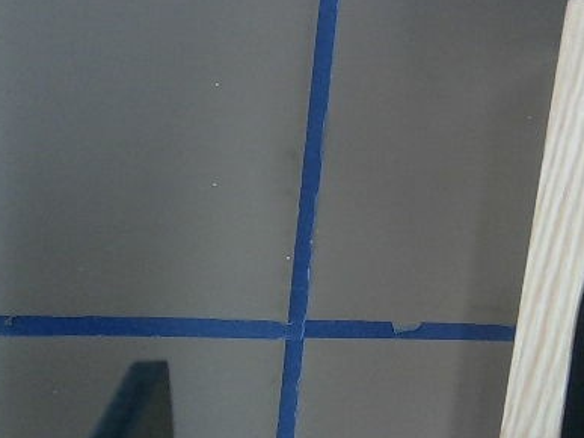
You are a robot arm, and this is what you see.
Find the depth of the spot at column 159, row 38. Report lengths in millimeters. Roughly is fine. 334
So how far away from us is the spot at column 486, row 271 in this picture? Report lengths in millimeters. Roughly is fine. 386
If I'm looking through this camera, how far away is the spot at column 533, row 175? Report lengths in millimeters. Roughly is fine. 383
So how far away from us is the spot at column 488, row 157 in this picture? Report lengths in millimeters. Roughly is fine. 376
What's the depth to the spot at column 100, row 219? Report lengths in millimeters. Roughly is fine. 342
